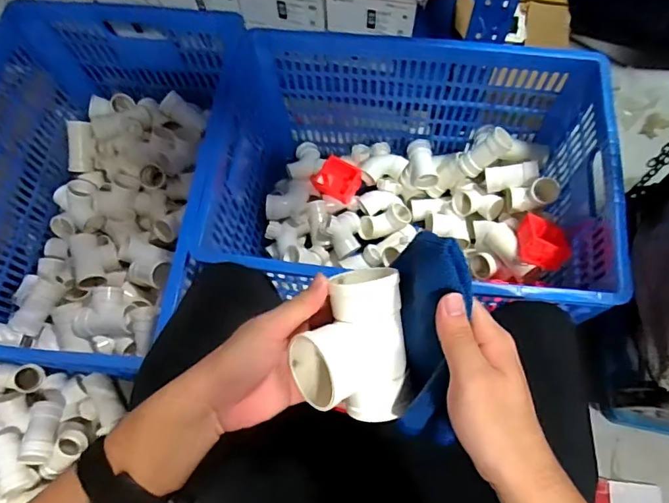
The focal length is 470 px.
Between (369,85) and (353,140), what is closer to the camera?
(369,85)

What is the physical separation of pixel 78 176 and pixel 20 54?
24.6cm

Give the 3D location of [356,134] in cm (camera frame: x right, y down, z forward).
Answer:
(5.3, -27.4, 111.7)

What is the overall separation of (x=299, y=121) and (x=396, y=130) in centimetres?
22.5

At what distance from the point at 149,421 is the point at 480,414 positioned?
21.4cm

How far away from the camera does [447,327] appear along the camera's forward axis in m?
0.299

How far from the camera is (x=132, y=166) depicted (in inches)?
43.16

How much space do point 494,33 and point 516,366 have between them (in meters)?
0.750

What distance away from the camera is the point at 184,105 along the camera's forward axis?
1.050 meters

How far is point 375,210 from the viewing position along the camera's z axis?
1.090 meters

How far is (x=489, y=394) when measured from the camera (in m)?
0.272

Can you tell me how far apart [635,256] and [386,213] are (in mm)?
501

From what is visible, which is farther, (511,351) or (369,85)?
(369,85)

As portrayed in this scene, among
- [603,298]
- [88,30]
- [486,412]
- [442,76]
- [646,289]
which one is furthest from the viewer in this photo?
[88,30]

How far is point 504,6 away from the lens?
799 millimetres

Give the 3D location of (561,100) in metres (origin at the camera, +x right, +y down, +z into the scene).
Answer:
(0.447, -0.297, 0.925)

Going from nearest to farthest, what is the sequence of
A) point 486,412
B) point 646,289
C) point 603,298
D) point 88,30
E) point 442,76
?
point 486,412 < point 603,298 < point 646,289 < point 442,76 < point 88,30

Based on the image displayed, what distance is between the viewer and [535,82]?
861 millimetres

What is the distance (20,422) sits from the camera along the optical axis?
95.0 centimetres

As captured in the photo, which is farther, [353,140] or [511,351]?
[353,140]

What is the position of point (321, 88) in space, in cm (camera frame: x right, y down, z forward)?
(-2.5, -32.6, 95.7)

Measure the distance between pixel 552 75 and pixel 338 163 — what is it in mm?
476

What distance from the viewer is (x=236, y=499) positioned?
0.370 m
